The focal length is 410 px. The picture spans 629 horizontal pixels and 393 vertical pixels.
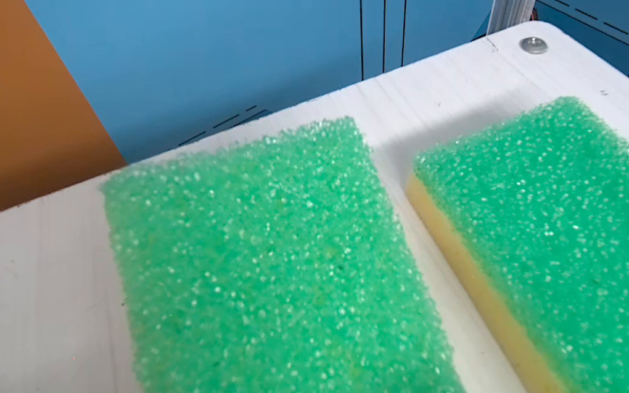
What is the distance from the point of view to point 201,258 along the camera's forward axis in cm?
10.7

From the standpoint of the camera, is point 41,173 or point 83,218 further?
point 41,173

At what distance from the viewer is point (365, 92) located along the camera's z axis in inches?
7.99

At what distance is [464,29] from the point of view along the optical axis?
0.651m

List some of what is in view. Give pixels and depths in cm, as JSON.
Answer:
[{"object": "green sponge", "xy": [295, 330], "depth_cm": 9.7}]

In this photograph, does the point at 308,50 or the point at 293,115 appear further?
the point at 308,50

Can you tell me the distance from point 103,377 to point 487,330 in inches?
4.86

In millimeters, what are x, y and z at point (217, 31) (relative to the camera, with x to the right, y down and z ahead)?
(-98, -157, 436)

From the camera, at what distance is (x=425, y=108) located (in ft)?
0.629

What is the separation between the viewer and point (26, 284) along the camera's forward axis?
0.160 m

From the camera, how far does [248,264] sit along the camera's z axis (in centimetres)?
10.6

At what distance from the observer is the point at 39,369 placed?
0.139 meters

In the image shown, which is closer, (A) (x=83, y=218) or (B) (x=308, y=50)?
(A) (x=83, y=218)

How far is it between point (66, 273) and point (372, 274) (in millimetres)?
122

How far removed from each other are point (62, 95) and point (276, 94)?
8.98 inches

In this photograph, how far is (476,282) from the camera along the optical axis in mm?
127

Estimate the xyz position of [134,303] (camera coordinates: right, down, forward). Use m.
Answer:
(-0.044, 0.025, 0.102)
